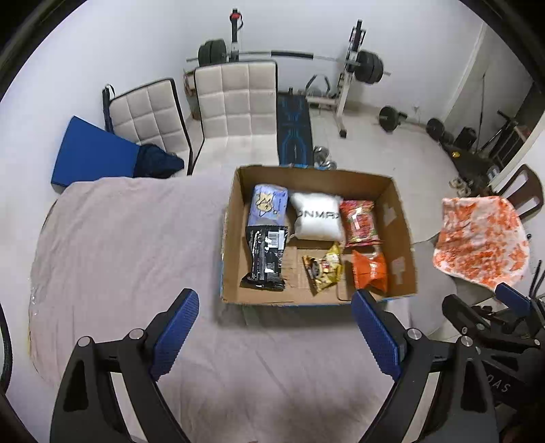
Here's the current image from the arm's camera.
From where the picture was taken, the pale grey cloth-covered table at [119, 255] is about 16 inches away.
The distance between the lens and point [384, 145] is 67 inches.
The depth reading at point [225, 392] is 12 inches.
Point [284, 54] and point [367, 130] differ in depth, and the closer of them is point [284, 54].
